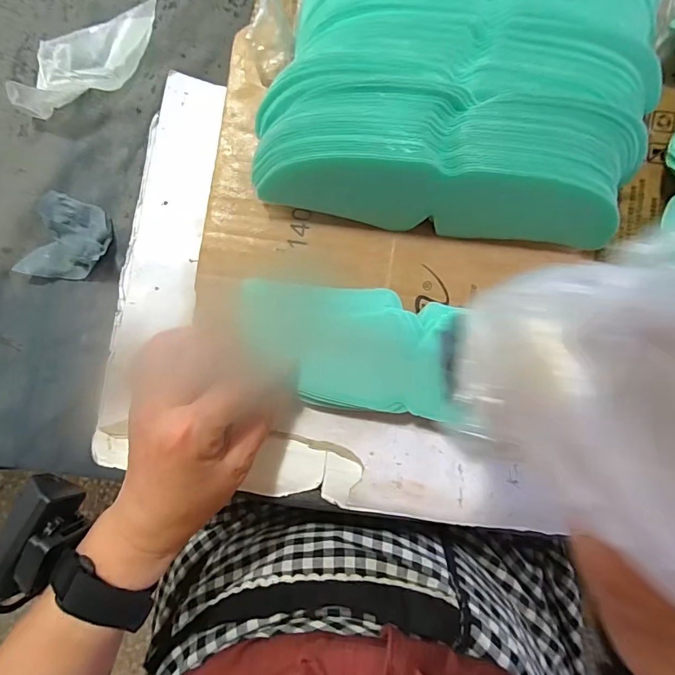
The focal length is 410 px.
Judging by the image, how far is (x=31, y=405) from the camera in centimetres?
29.3

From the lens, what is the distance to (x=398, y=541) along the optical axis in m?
0.36

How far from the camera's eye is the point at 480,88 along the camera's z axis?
0.830ft

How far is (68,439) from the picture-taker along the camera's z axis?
0.978ft

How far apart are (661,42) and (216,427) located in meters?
0.41

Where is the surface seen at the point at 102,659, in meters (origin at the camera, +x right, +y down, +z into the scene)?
(-0.143, 0.193, 0.246)

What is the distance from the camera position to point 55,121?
28.8cm

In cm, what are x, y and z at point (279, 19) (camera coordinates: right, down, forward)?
(-4.0, -21.6, 26.4)

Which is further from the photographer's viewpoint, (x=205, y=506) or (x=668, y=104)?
(x=668, y=104)

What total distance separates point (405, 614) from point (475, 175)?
1.000 feet

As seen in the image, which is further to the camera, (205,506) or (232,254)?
(232,254)

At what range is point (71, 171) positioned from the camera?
0.29 meters

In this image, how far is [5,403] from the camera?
288 mm

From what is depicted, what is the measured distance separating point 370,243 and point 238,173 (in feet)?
0.37

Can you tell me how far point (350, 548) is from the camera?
33.7cm

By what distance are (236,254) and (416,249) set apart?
0.434 feet

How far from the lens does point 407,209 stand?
0.965 ft

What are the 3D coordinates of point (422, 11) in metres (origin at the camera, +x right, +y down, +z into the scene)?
(0.052, -0.208, 0.257)

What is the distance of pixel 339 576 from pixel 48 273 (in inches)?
12.34

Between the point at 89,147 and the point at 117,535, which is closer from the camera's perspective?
the point at 117,535

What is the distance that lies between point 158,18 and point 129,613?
415 millimetres
